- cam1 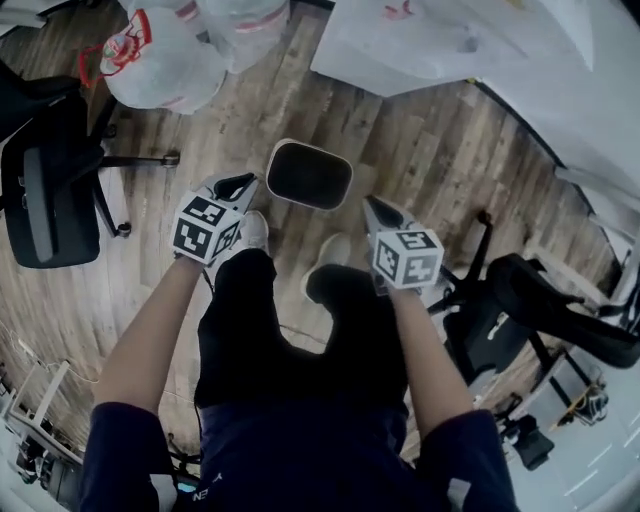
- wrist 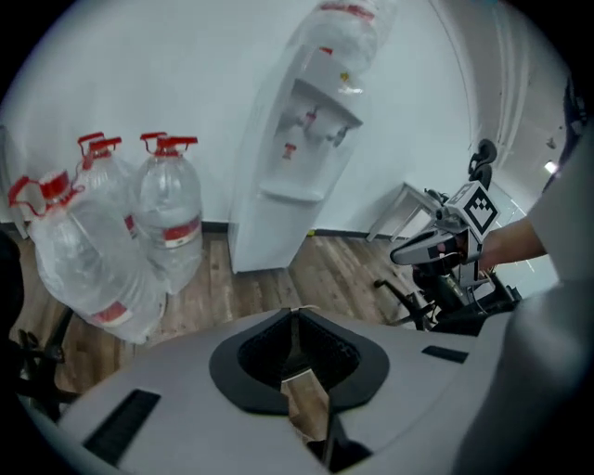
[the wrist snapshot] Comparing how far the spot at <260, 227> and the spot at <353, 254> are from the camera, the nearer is the spot at <260, 227>.
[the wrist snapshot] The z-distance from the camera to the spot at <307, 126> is 30.5 centimetres.
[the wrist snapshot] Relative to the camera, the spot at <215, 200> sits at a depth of 62.9 centimetres.
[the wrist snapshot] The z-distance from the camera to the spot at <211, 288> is 52.3 centimetres.
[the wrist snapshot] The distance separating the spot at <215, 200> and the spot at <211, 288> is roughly 41.9 centimetres.
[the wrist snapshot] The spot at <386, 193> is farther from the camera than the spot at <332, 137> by 75.2 centimetres.
